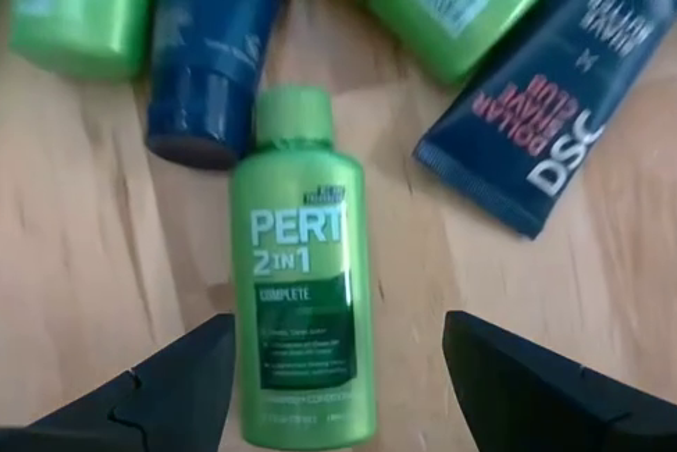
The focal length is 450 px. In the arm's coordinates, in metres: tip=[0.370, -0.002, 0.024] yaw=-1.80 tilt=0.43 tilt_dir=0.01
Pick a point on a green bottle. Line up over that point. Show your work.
Green bottle: pixel (302, 264)
Where the gripper would land: (348, 324)
Offset right in the picture ≈ -0.011 m
Offset up in the picture ≈ 0.016 m
Picture right, in the arm's axes = (cos(yaw), sin(yaw)) = (cos(-1.80), sin(-1.80)) = (-0.227, -0.974)
Picture up, in the arm's axes = (-sin(yaw), cos(yaw)) = (0.974, -0.227)
Move = offset right · picture right + offset up · picture up = -0.011 · (-0.227, -0.974) + 0.016 · (0.974, -0.227) = (0.018, 0.007) m
Target = tip + move = (0.370, -0.002) + (0.018, 0.007) = (0.388, 0.005) m
Distance to move = √(0.018² + 0.007²) = 0.019 m
Lined up before the move (within 0.02 m)? 0.019 < 0.02, so yes
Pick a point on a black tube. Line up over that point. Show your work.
Black tube: pixel (553, 103)
Where the gripper would land: (348, 324)
Offset right in the picture ≈ 0.056 m
Offset up in the picture ≈ 0.060 m
Picture right, in the arm's axes = (cos(yaw), sin(yaw)) = (cos(-1.80), sin(-1.80)) = (-0.227, -0.974)
Picture up, in the arm's axes = (-sin(yaw), cos(yaw)) = (0.974, -0.227)
Move = offset right · picture right + offset up · picture up = 0.056 · (-0.227, -0.974) + 0.060 · (0.974, -0.227) = (0.046, -0.068) m
Target = tip + move = (0.370, -0.002) + (0.046, -0.068) = (0.416, -0.070) m
Distance to move = √(0.046² + (-0.068)²) = 0.082 m
Lined up before the move (within 0.02 m)? 0.082 ≥ 0.02, so no
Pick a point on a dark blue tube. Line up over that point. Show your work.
Dark blue tube: pixel (205, 77)
Where the gripper would land: (348, 324)
Offset right in the picture ≈ -0.038 m
Offset up in the picture ≈ 0.065 m
Picture right, in the arm's axes = (cos(yaw), sin(yaw)) = (cos(-1.80), sin(-1.80)) = (-0.227, -0.974)
Picture up, in the arm's axes = (-sin(yaw), cos(yaw)) = (0.974, -0.227)
Move = offset right · picture right + offset up · picture up = -0.038 · (-0.227, -0.974) + 0.065 · (0.974, -0.227) = (0.072, 0.022) m
Target = tip + move = (0.370, -0.002) + (0.072, 0.022) = (0.442, 0.020) m
Distance to move = √(0.072² + 0.022²) = 0.075 m
Lined up before the move (within 0.02 m)? 0.075 ≥ 0.02, so no
